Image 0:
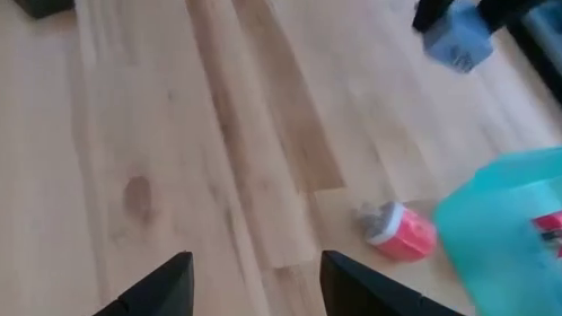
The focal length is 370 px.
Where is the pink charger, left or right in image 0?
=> right
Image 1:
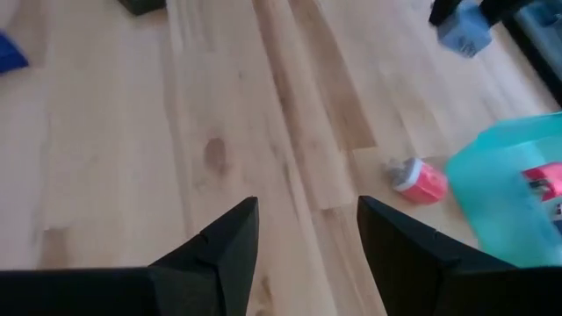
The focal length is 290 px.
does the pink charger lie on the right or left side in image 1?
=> right
